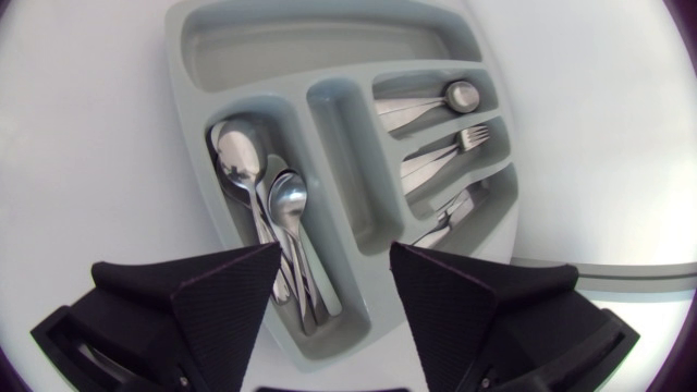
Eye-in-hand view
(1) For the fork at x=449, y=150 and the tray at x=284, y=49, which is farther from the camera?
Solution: fork
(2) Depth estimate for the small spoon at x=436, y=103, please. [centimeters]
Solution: 27.2
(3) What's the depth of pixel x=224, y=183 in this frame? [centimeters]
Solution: 13.7
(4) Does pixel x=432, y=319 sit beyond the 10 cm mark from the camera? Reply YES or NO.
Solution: NO
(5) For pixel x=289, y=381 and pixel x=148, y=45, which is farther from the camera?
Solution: pixel x=289, y=381
